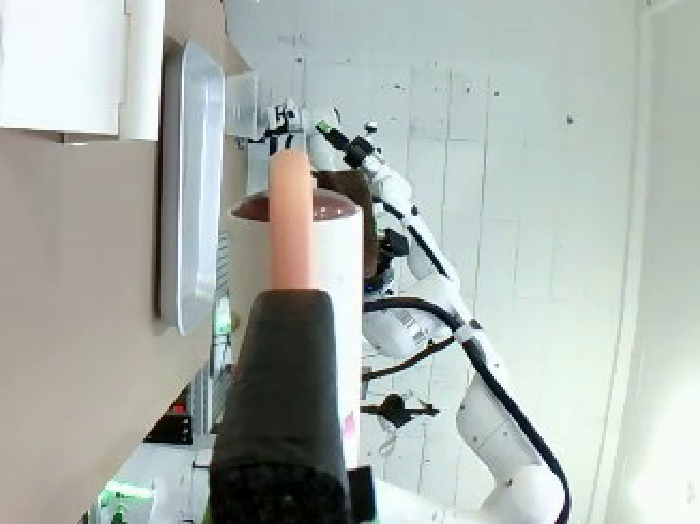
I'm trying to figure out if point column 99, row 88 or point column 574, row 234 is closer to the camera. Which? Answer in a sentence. In the depth comparison of point column 99, row 88 and point column 574, row 234, the closer one is point column 99, row 88.
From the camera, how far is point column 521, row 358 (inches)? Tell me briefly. The depth of point column 521, row 358 is 157.1 inches.
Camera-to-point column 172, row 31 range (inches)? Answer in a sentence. Point column 172, row 31 lies at roughly 35.1 inches from the camera.
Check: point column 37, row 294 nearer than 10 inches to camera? nope
